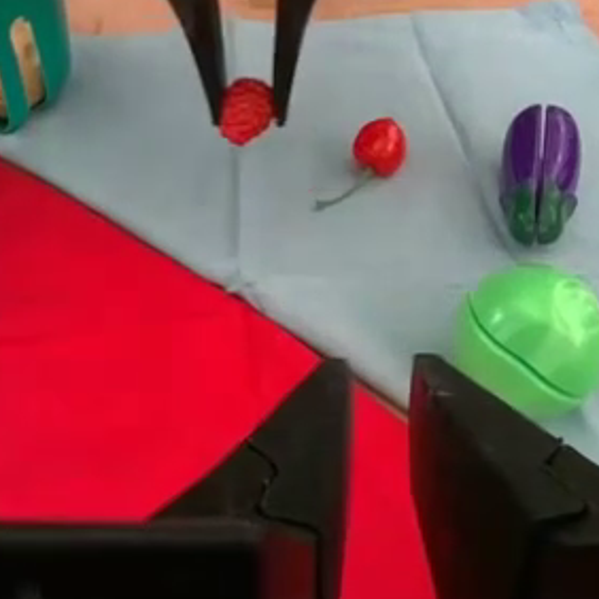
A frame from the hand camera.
The width of the purple eggplant is 32 mm.
Of the green pear and the purple eggplant, the one farther from the camera is the purple eggplant.
